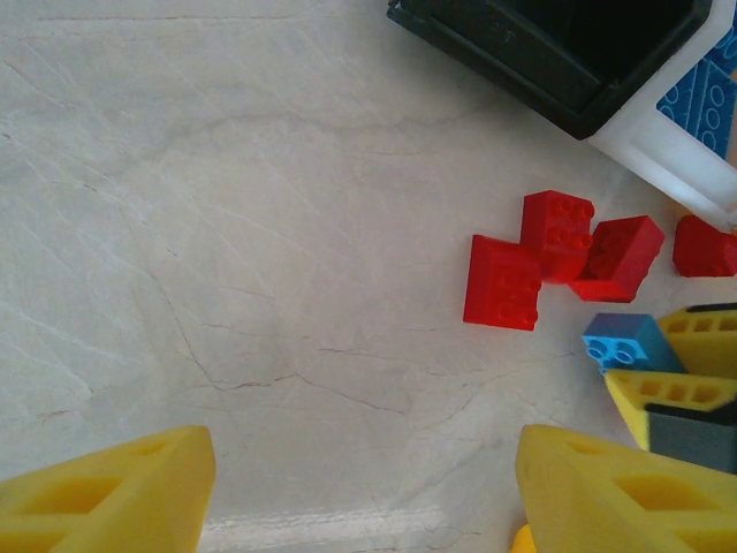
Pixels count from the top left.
[request] Splitting the picture with one vertical line so the curved glossy red plastic brick near 625,248 and the red studded plastic brick near 504,282 land on different sides, which side gets the red studded plastic brick near 504,282: left or right?
[reply] Left
[request] If a tool must reach the curved glossy red plastic brick near 625,248 from the side not facing the red studded plastic brick near 504,282, is that left or right, from the camera's view?
[reply] Right
